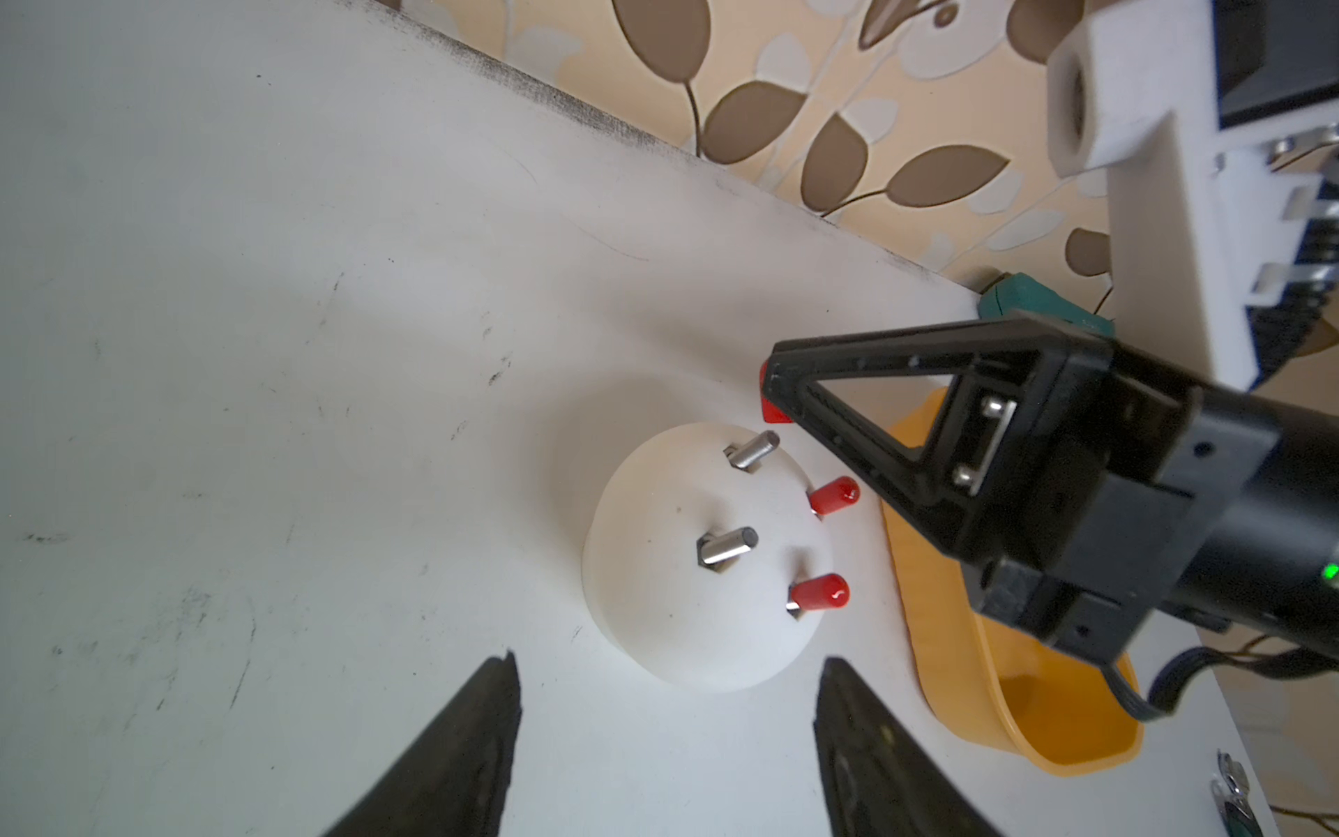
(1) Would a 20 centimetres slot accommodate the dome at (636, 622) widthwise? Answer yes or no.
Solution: yes
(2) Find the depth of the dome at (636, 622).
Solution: 18.4 centimetres, roughly.
